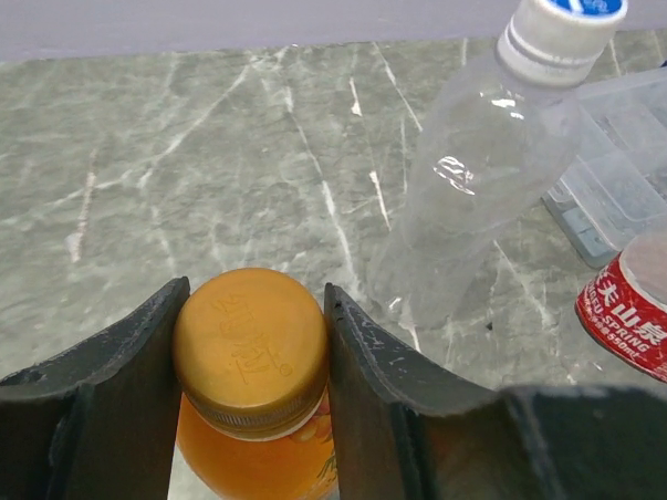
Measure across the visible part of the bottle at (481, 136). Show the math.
Physical size ≈ 5.8 cm
Edges: (436, 100), (548, 189)
Size in pixels = √((548 - 436)² + (189 - 100)²) = 143 px
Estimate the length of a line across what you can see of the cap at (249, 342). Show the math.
Physical size ≈ 4.2 cm
Edges: (249, 269), (249, 439)
Size in pixels = 439 - 269 = 170 px
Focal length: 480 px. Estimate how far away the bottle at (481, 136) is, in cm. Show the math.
Distance from the camera = focal length · physical size / size in pixels = 480 · 5.8 / 143 = 19.5 cm
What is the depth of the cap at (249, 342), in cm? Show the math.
Distance from the camera = focal length · physical size / size in pixels = 480 · 4.2 / 170 = 11.9 cm
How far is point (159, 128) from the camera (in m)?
0.402
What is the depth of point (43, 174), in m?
0.375
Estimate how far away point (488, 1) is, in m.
0.443
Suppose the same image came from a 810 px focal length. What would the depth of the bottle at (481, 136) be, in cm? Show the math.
Distance from the camera = focal length · physical size / size in pixels = 810 · 5.8 / 143 = 32.9 cm
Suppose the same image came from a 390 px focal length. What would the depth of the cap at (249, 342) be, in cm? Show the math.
Distance from the camera = focal length · physical size / size in pixels = 390 · 4.2 / 170 = 9.6 cm
